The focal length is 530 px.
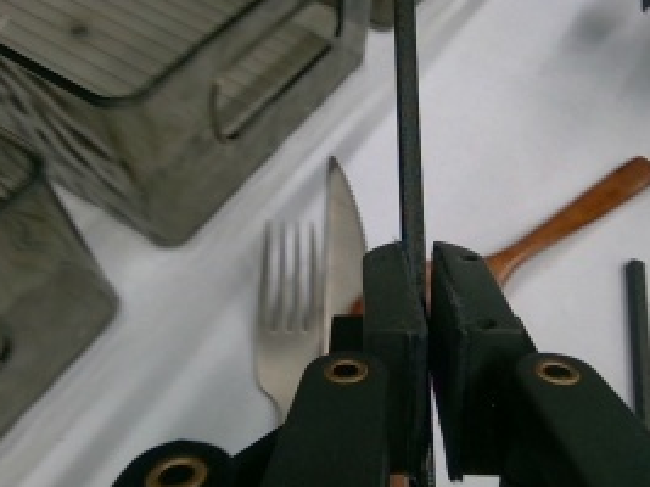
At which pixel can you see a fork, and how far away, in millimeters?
(286, 290), 207 millimeters

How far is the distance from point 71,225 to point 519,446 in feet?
0.450

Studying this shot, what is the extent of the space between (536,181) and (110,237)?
0.189 meters

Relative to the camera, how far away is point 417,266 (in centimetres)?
9.9

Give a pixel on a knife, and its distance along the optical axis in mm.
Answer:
(344, 234), 221 mm

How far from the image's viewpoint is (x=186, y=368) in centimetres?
19.0

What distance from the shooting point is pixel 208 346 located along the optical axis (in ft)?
0.640

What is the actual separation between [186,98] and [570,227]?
16.3 cm

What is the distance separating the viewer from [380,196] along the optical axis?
235mm

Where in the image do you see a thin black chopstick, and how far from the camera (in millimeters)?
(410, 132), 115 millimeters

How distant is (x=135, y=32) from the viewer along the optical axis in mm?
284

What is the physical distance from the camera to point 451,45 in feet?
0.968

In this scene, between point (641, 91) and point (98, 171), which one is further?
point (641, 91)

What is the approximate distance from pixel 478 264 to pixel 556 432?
40 millimetres

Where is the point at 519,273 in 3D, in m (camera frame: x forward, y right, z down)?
(0.216, 0.082, 0.013)

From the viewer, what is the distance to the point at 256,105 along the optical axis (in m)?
0.211

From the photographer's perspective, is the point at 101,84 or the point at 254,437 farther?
the point at 101,84

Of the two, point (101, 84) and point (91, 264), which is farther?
point (101, 84)

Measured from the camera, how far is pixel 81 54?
0.274 metres

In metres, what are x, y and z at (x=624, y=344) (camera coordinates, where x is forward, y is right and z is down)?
(0.200, 0.120, 0.040)
